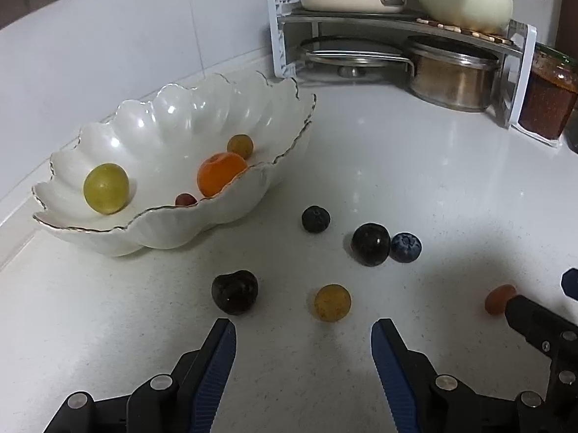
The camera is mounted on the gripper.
(1) To stop the dark cherry located at (235, 293) from being pushed sideways into the amber fruit located at (332, 302), which side of the dark cherry located at (235, 293) should a stopper go on, left or right, as the camera sees it?
Solution: right
(2) Which appears later when sweeping across the photo from left to right, the green grape located at (106, 188) or the dark cherry located at (235, 293)?
Solution: the dark cherry
(3) With y measured upward from the image's bottom edge, is the y of the green grape located at (106, 188) greater than the y of the amber fruit located at (332, 302)?
Solution: yes
(4) Does a push to the right in the image carry the amber fruit located at (332, 302) away from or toward the green grape located at (106, 188)?
Solution: away from
(5) Suppose the planner mirrors the frame horizontally. Which side, right or left, holds the white scalloped bowl located at (169, 233)?
Solution: right
